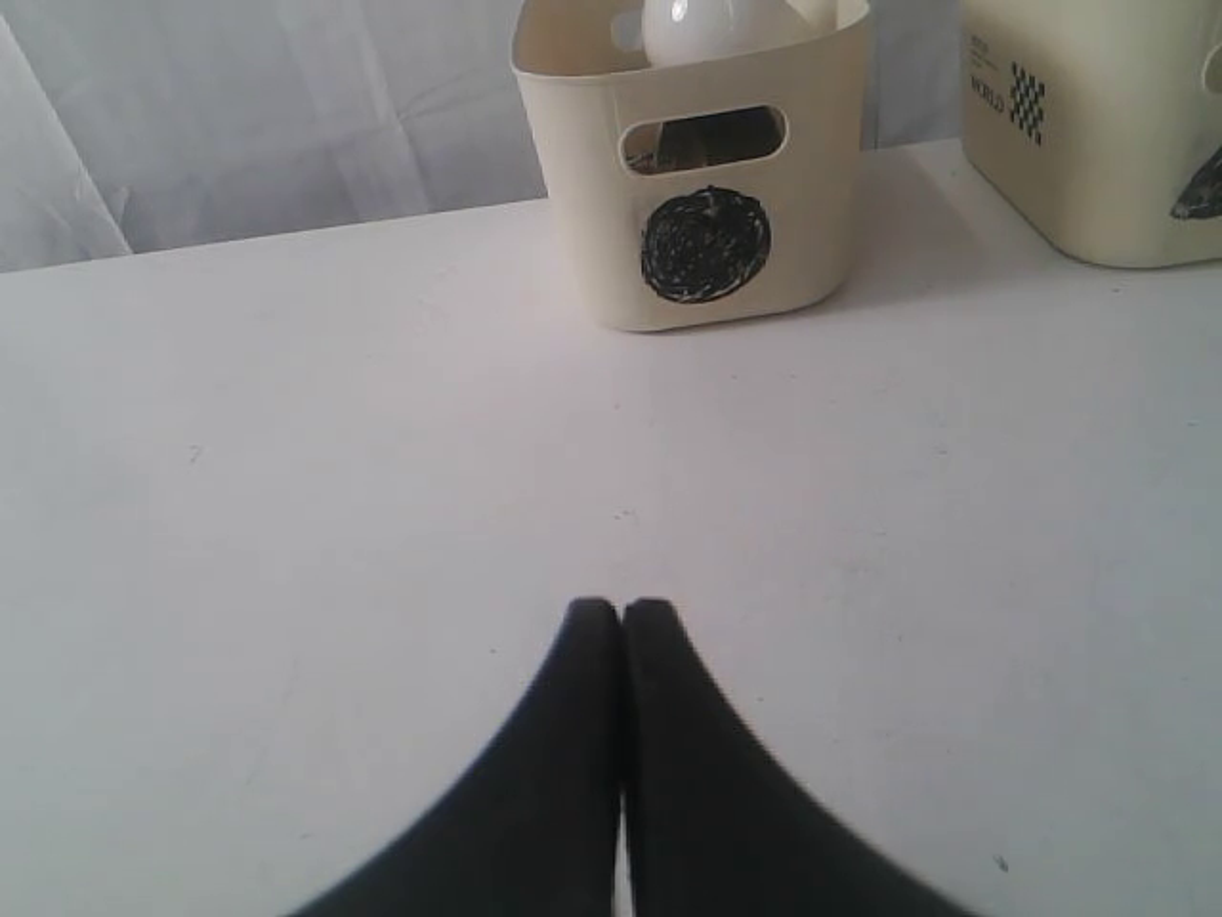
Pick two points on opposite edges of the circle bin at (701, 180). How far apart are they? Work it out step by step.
Real span ≈ 15.8 cm
Edge pixels: (543, 165), (858, 165)
Span in pixels = 858 - 543 = 315 px
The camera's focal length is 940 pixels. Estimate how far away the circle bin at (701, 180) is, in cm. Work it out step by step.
Distance = focal length × real span / span in pixels = 940 × 15.8 / 315 = 47.1 cm
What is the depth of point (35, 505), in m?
0.47
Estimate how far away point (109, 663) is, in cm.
36.6
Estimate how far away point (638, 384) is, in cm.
47.8
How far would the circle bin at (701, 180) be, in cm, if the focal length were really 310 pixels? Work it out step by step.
Distance = focal length × real span / span in pixels = 310 × 15.8 / 315 = 15.5 cm
